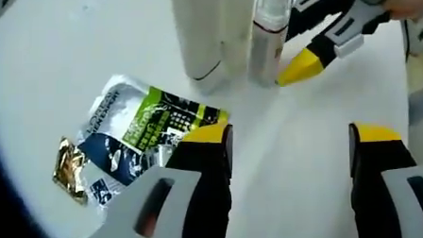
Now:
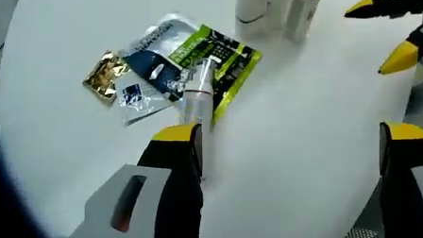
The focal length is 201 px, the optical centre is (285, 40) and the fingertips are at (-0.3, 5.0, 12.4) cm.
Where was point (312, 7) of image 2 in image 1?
[278, 43]
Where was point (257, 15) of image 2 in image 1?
[211, 66]
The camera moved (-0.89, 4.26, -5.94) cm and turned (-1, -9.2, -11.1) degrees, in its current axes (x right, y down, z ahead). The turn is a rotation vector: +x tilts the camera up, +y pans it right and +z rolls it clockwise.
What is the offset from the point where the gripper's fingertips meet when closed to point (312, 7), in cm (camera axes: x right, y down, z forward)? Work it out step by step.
Same point in image 1: (278, 43)
Lens distortion: small
Corrected for the turn = (278, 43) rotated by (1, 9.2, 11.1) degrees = (310, 41)
Disparity in y = 41 - 7 = 34 px
Pixels from centre = 41 - 40 = 1 px
Depth = (focal length * move down - pixels from centre * move ahead) / disparity = (201 * 4.26 - 1 * (-5.94)) / 34 = (856.26 - (-5.94)) / 34 = 862.2 / 34 = 25.4 cm
Right of the camera = (x - centre x) * depth / focal length = (312 - 285) * 25.4 / 201 = 3.4 cm
Down from the camera = (y - centre y) * depth / focal length = (7 - 40) * 25.4 / 201 = -4.2 cm
Offset = (right, down, depth) - fingertips = (3.4, -4.2, 25.4) - (-0.3, 5.0, 12.4) = (3.7, -9.2, 13.0) cm
Between the fingers? no
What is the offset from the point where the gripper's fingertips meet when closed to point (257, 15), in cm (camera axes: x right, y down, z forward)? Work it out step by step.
Same point in image 1: (211, 66)
Lens distortion: small
Corrected for the turn = (211, 66) rotated by (1, 9.2, 11.1) degrees = (243, 50)
Disparity in y = 50 - 15 = 35 px
Pixels from centre = 50 - 40 = 10 px
Depth = (focal length * move down - pixels from centre * move ahead) / disparity = (201 * 4.26 - 10 * (-5.94)) / 35 = (856.26 - (-59.4)) / 35 = 915.66 / 35 = 26.2 cm
Right of the camera = (x - centre x) * depth / focal length = (257 - 285) * 26.2 / 201 = -3.6 cm
Down from the camera = (y - centre y) * depth / focal length = (15 - 40) * 26.2 / 201 = -3.3 cm
Offset = (right, down, depth) - fingertips = (-3.6, -3.3, 26.2) - (-0.3, 5.0, 12.4) = (-3.3, -8.3, 13.8) cm
Between the fingers? no
